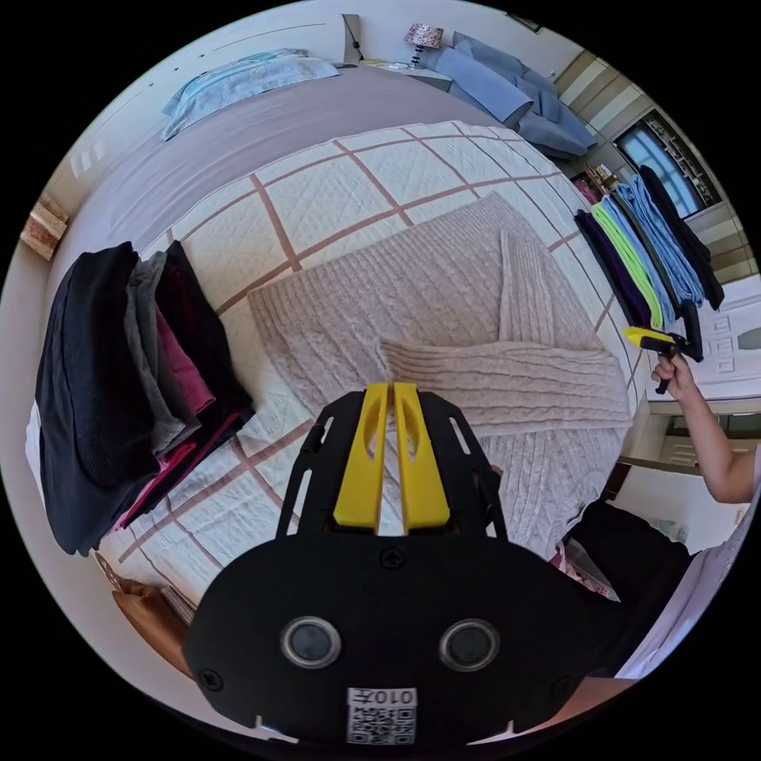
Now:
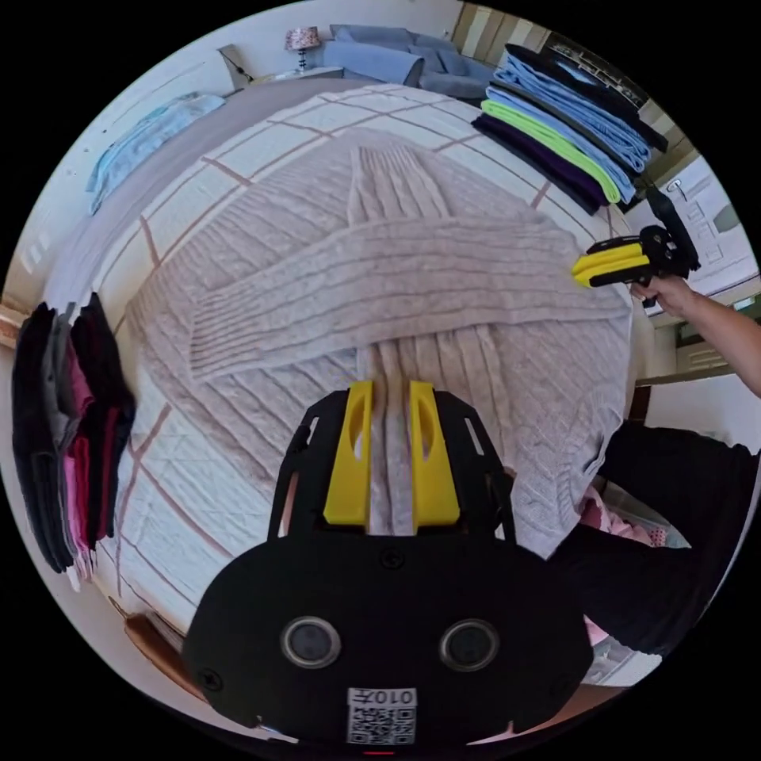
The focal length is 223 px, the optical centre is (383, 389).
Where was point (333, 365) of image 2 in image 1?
hidden
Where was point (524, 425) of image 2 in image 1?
[547, 489]
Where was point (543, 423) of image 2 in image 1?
[556, 490]
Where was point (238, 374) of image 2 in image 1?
hidden
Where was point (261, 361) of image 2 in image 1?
hidden
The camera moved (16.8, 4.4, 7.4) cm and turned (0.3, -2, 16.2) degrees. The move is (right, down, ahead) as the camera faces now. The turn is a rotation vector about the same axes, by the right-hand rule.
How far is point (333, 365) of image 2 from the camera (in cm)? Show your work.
Match in image 1: hidden, so can't triangulate
Depth by eye ~ 17.8 cm
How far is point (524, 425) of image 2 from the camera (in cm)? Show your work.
Match in image 1: (547, 489)
Lens distortion: too large to triangulate
Depth by eye ~ 19.3 cm
